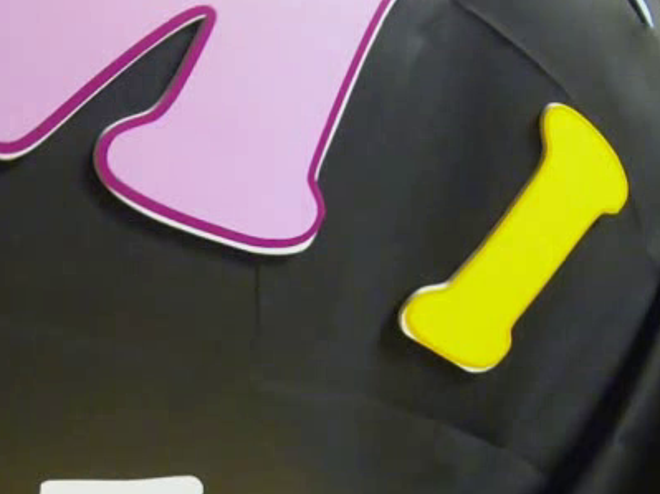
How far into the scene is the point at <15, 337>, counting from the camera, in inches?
Roughly 10.3 in

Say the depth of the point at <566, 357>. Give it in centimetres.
Roughly 60.1 cm

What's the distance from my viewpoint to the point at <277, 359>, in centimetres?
Roughly 37.3 cm

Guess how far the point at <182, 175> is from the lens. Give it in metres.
Roughly 0.293 m

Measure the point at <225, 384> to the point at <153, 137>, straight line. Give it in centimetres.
Roughly 19.7 cm

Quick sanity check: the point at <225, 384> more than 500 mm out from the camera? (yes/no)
No

